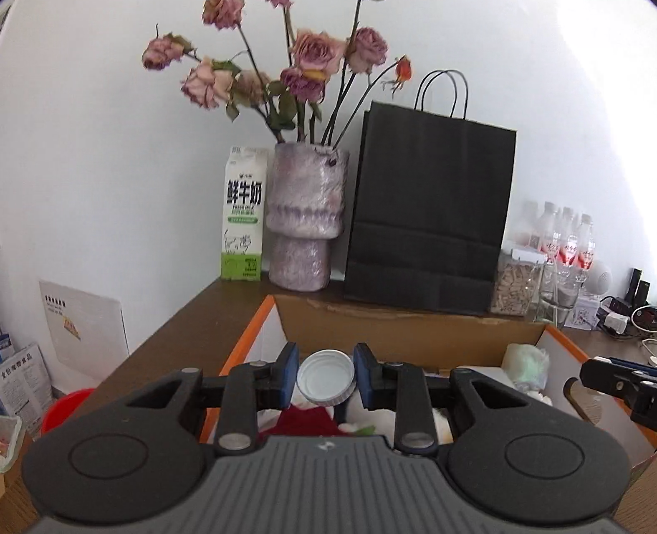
measured depth of the spot at (499, 110) - 51 cm
the spot at (241, 418) distance from viewpoint - 7 cm
which farther the spot at (540, 264) vs the spot at (358, 411) - The spot at (540, 264)
z offset the spot at (594, 268) from the spot at (193, 422) - 46 cm
